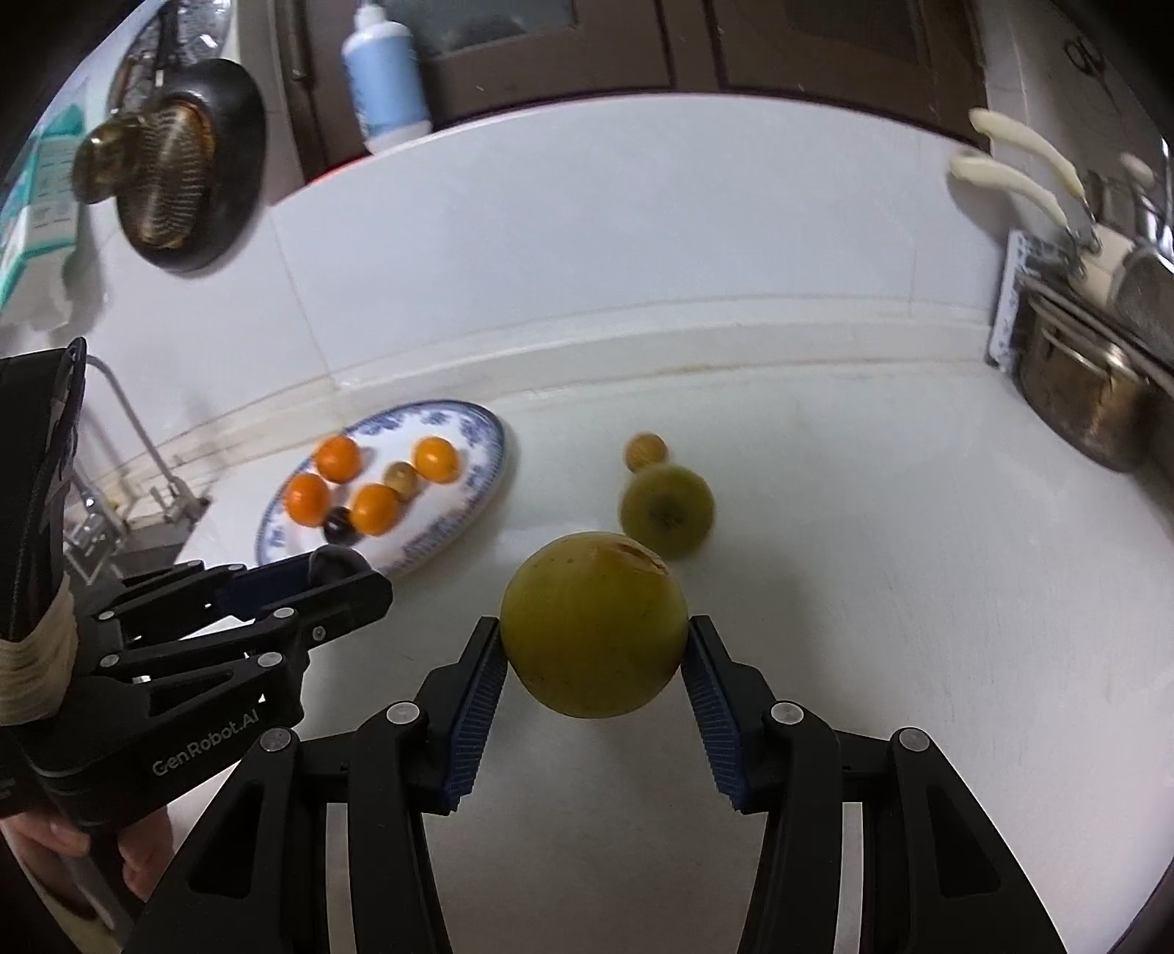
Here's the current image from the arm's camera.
**Question:** in this photo, which way does the dark fruit at (666, 508) have to slide to end up at the blue-and-white plate at (442, 511): right or left?
**Answer:** left

**Question:** Seen from the camera, does the blue-and-white plate at (442, 511) appear farther or closer than the big yellow fruit at (593, 614)?
**Answer:** farther

**Question:** Is the big yellow fruit at (593, 614) narrow enough to be grasped by fingers that can open only to 2.9 cm?
**Answer:** no

**Question:** What is the depth of the dark fruit at (666, 508) relative to the big yellow fruit at (593, 614), as seen from the camera: closer or farther?
**Answer:** farther

